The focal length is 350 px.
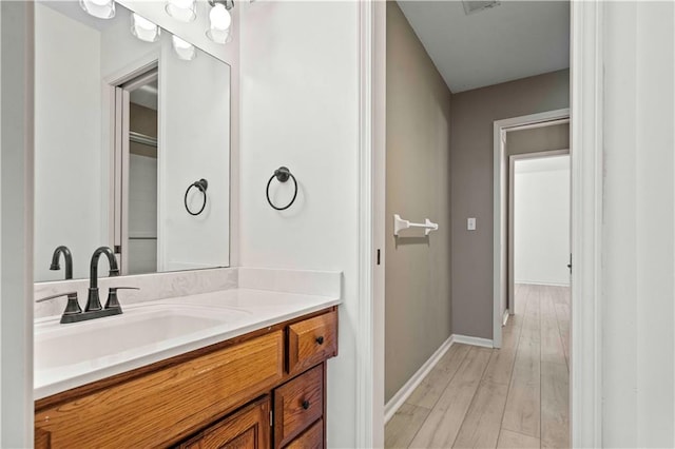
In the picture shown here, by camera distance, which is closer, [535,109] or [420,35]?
[420,35]

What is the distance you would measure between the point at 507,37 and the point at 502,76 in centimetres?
61

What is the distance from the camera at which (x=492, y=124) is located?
3203mm

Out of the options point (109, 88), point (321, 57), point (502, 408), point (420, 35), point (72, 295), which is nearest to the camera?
point (72, 295)

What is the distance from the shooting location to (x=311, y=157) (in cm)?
143

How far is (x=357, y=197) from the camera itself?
132cm

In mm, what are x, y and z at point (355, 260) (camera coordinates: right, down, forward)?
(70, 138, 1317)

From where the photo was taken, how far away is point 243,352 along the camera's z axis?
0.90 meters

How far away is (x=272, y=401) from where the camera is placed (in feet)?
3.35

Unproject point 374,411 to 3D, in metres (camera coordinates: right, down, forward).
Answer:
(0.15, 0.73, 1.35)

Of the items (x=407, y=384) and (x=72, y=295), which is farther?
(x=407, y=384)

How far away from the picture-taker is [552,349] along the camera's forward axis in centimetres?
301

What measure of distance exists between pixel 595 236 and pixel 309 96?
3.64 ft

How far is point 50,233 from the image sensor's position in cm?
102

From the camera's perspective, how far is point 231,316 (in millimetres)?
1065

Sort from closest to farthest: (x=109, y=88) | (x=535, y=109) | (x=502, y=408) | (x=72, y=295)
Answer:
(x=72, y=295), (x=109, y=88), (x=502, y=408), (x=535, y=109)

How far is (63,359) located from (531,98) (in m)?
3.58

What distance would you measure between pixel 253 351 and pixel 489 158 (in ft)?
9.68

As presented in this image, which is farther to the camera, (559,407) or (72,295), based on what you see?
(559,407)

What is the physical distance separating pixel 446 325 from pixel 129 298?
2.69 m

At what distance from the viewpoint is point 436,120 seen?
9.53ft

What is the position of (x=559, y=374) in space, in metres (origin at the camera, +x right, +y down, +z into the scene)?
(1.58, 1.07, 2.46)

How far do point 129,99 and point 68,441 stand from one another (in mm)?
1107
